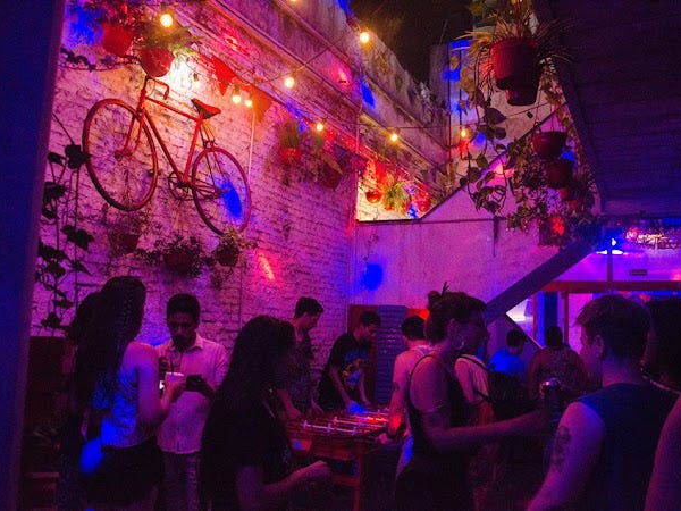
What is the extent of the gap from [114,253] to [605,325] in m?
4.76

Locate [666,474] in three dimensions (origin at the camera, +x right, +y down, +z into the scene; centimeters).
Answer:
(81, 55, 158)

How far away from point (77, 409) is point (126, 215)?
3444 mm

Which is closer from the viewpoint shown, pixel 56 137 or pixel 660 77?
pixel 660 77

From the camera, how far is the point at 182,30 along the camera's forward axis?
5.99 metres

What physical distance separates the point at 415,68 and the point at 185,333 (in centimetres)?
1072

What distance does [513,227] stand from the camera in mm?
6936

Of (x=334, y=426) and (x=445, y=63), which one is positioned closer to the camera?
(x=334, y=426)

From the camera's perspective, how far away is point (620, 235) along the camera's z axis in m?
7.62

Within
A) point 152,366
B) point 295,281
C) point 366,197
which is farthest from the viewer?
point 366,197

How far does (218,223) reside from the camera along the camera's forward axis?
718 cm

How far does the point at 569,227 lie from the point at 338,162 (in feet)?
12.1

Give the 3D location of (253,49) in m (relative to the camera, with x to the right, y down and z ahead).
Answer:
(-1.09, -2.59, 7.97)

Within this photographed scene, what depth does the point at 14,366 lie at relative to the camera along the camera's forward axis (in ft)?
4.31

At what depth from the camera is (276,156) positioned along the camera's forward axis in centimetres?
829

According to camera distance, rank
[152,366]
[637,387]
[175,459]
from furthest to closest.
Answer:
1. [175,459]
2. [152,366]
3. [637,387]

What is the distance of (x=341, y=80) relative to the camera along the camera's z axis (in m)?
9.84

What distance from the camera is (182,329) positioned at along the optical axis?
426cm

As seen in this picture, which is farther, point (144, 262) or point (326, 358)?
point (326, 358)

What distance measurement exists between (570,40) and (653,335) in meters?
1.42

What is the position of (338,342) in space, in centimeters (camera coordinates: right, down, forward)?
(-2, 90, 657)

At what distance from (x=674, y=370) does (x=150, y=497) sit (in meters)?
2.32

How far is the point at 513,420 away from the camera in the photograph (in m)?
2.60
